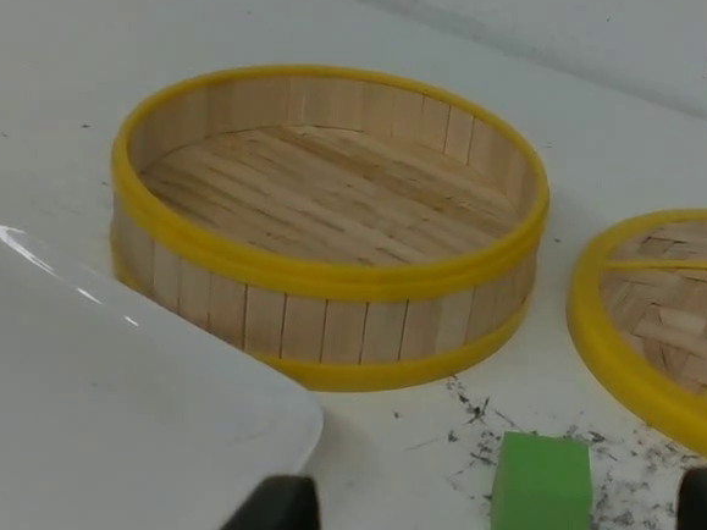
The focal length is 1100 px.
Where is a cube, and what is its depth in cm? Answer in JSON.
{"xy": [541, 498], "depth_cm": 43.0}
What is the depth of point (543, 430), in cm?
51.2
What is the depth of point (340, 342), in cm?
50.0
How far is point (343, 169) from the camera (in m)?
0.62
